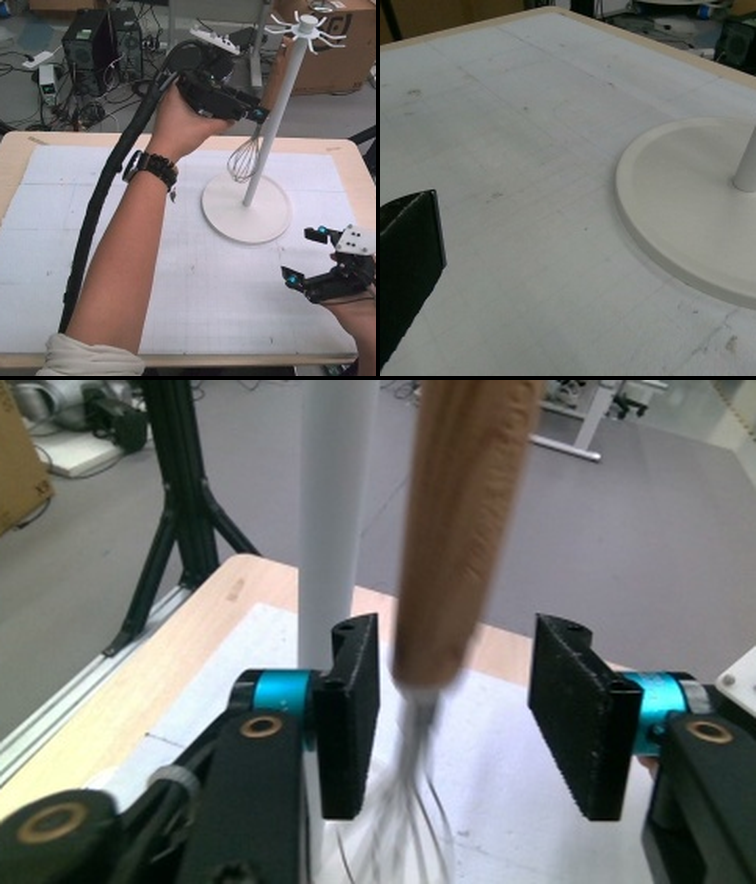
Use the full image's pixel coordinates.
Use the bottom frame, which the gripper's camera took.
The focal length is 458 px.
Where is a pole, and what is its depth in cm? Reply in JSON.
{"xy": [331, 496], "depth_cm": 12.4}
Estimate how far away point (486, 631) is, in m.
0.594
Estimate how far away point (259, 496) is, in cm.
187.6
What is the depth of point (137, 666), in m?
0.471
